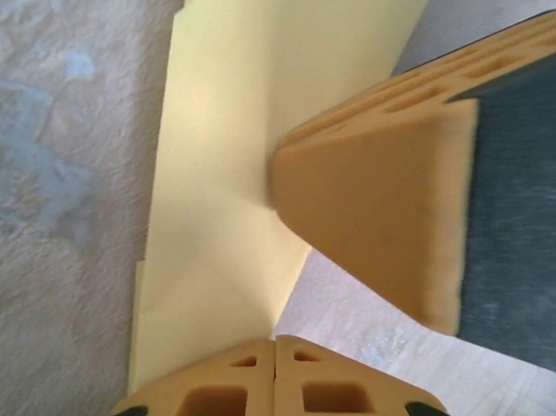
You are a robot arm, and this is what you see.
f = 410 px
Out of pixel (x=482, y=399) and pixel (x=552, y=238), which is closer in?
pixel (x=552, y=238)
Out of pixel (x=553, y=382) and pixel (x=517, y=312), which is closer in?
pixel (x=517, y=312)
Need depth of pixel (x=42, y=340) from the camera. [millimeters] Number only.
62
From the camera, how far is pixel (x=105, y=366) in millimeters? Number only.
70
